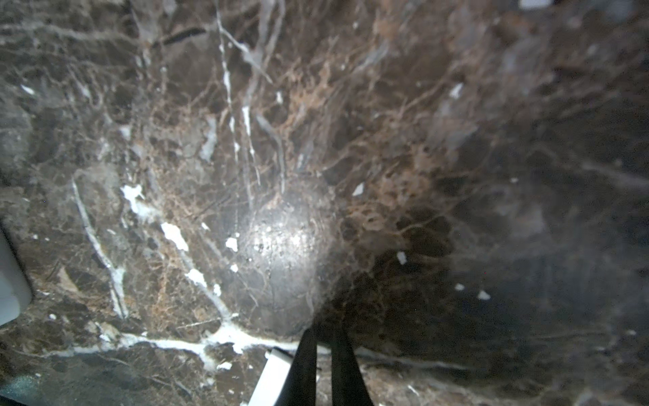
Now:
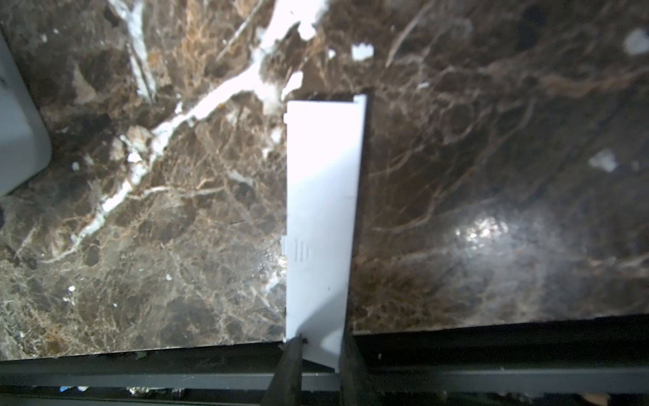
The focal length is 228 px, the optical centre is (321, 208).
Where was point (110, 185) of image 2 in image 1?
[82, 340]
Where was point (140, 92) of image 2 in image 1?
[115, 310]
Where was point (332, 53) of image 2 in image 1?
[251, 367]
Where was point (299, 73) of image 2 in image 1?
[229, 364]
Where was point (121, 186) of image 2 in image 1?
[91, 346]
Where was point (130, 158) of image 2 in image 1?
[101, 336]
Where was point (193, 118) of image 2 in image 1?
[154, 343]
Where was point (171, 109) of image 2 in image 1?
[138, 331]
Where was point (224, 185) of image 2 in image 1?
[171, 384]
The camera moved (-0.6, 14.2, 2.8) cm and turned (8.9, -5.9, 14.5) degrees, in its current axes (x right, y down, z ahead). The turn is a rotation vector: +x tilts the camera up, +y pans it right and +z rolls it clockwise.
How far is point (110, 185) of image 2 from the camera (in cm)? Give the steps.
In image 1: (82, 340)
Lens distortion: small, but non-square pixels can throw off triangulation
Depth ≈ 11.0 cm
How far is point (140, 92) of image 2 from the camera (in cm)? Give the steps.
In image 1: (115, 310)
Lens distortion: small, but non-square pixels can throw off triangulation
Depth ≈ 9.5 cm
